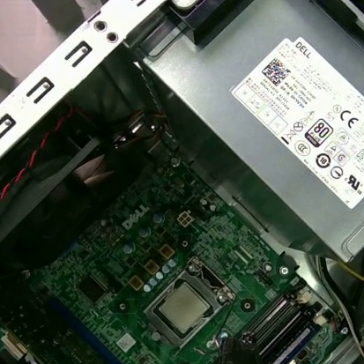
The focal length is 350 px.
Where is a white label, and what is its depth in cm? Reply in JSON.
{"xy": [325, 132], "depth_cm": 16.1}
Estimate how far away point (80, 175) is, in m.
0.204
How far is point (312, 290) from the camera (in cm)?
29.9
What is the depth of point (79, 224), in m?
0.243
